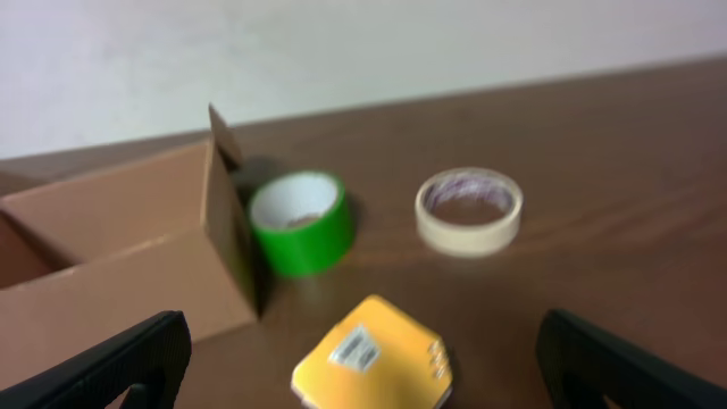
Input: Which one is less deep in the scene, the barcode label or the box at column 134, row 228?
Output: the barcode label
Input: Does the barcode label stretch wider than 1.2 centimetres?
Output: yes
